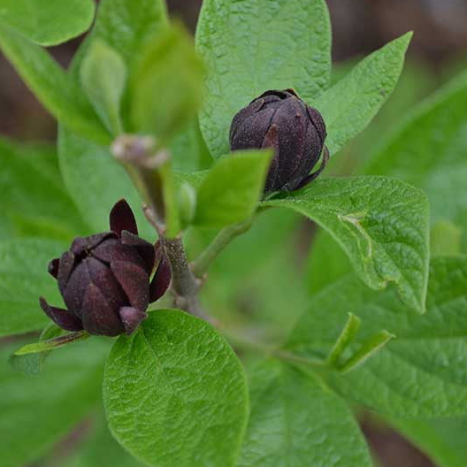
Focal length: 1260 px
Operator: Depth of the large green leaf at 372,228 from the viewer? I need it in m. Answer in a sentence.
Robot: Seen from the camera, the large green leaf at 372,228 lies at a depth of 0.311 meters.
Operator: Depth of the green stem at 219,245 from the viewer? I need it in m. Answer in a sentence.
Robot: Seen from the camera, the green stem at 219,245 lies at a depth of 0.342 meters.
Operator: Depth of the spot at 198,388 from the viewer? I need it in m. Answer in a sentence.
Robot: Seen from the camera, the spot at 198,388 lies at a depth of 0.319 meters.
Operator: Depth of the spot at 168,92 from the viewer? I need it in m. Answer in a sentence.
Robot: Seen from the camera, the spot at 168,92 lies at a depth of 0.250 meters.
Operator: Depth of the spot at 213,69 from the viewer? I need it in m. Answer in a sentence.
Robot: Seen from the camera, the spot at 213,69 lies at a depth of 0.339 meters.
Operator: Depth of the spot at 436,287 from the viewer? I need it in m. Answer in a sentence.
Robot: Seen from the camera, the spot at 436,287 lies at a depth of 0.366 meters.
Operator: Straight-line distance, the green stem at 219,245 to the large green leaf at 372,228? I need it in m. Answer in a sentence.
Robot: distance from the green stem at 219,245 to the large green leaf at 372,228 is roughly 0.049 meters
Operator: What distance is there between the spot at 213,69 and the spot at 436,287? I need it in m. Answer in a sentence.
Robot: Between the spot at 213,69 and the spot at 436,287, the distance is 0.092 meters.
